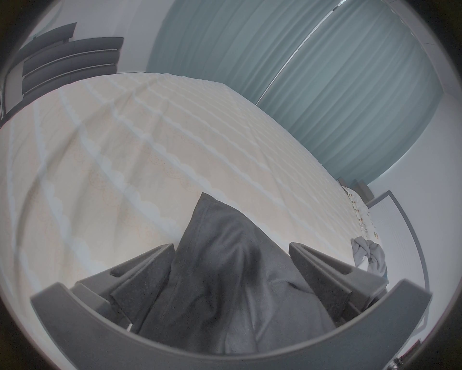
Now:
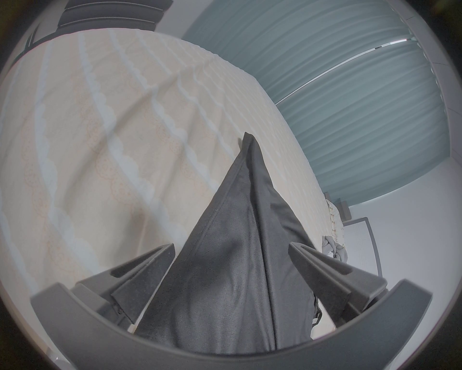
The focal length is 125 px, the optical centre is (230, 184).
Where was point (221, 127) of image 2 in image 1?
[136, 174]
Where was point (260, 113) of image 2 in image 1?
[228, 118]
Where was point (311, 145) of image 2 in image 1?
[309, 132]
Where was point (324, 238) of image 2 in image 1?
[353, 241]
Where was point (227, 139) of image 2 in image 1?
[146, 192]
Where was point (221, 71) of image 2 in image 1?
[167, 87]
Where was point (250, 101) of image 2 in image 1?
[212, 108]
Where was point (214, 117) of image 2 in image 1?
[125, 163]
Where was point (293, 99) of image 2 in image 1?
[274, 91]
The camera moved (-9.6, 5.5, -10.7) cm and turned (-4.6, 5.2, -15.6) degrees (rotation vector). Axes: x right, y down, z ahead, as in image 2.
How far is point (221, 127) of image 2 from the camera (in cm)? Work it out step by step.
Same point in image 1: (136, 174)
Lens distortion: too large to triangulate
Depth: about 22.0 cm
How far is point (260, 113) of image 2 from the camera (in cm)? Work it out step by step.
Same point in image 1: (228, 118)
Lens distortion: too large to triangulate
Depth: about 45.0 cm
